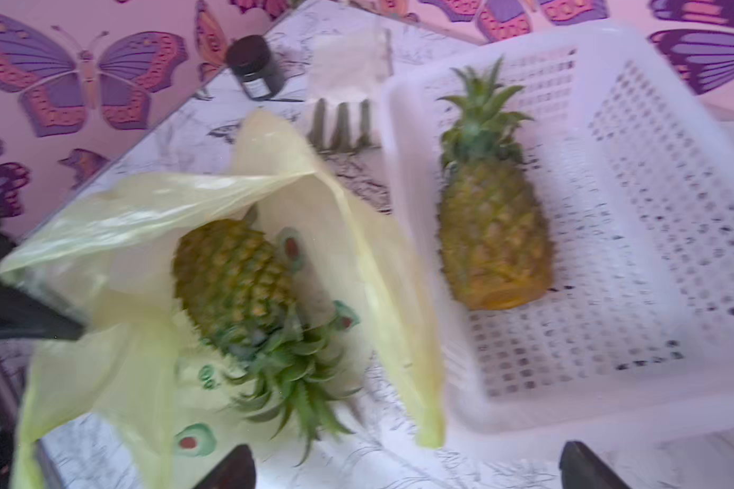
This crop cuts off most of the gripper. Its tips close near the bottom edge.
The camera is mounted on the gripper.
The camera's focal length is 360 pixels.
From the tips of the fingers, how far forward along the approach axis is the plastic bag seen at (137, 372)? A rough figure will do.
5 in
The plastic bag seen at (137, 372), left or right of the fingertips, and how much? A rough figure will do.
8 in to the left
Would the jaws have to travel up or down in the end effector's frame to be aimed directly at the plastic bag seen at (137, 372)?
down
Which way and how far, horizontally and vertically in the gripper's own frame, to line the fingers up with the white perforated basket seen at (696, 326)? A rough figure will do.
10 in to the right / 4 in down
